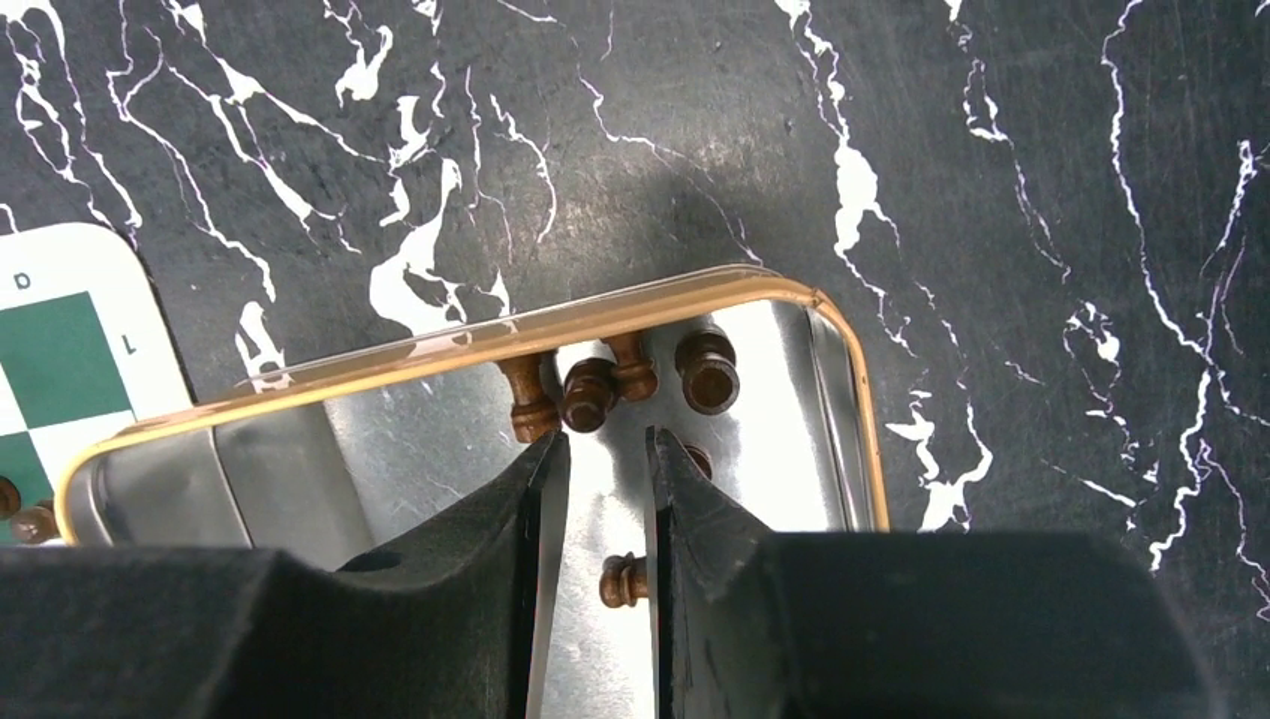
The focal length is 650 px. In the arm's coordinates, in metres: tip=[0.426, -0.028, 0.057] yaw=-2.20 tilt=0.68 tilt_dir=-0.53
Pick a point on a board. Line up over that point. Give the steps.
Board: at (90, 370)
Where the gripper would land: (611, 416)
Offset right in the picture ~ -0.162 m
Offset up in the picture ~ 0.007 m
Picture right, in the arm's axes = (cos(yaw), sin(yaw)) = (cos(-2.20), sin(-2.20)) = (-0.589, -0.808)
Picture up, in the arm's axes = (-sin(yaw), cos(yaw)) = (0.808, -0.589)
Move = offset right * picture right + offset up * picture up = -0.162 * (-0.589, -0.808) + 0.007 * (0.808, -0.589) = (0.101, 0.127) m
Goal = tip + move = (0.426, -0.028) + (0.101, 0.127) = (0.527, 0.099) m
Length of the move = sqrt(0.101**2 + 0.127**2) = 0.162 m
Lined up before moving (within 0.02 m)? 0.162 >= 0.02, so no
